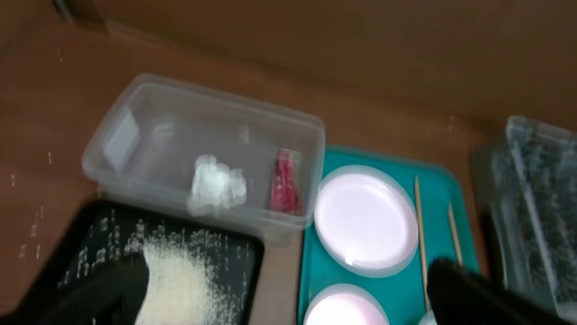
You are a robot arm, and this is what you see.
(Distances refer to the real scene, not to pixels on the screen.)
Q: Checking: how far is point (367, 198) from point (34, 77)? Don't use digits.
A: six hundred sixty-eight millimetres
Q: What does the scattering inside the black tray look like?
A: It is a pale, grainy patch that breaks up into loose specks against the black.
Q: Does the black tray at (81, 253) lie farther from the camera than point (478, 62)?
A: no
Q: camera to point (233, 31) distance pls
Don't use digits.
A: six hundred twenty-seven millimetres
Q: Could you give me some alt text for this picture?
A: A blurry overhead view of a clear plastic bin, a black tray and a teal tray with round white items, all on a brown surface.
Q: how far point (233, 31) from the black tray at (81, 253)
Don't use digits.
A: four hundred ninety-six millimetres
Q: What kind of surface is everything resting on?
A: A brown surface
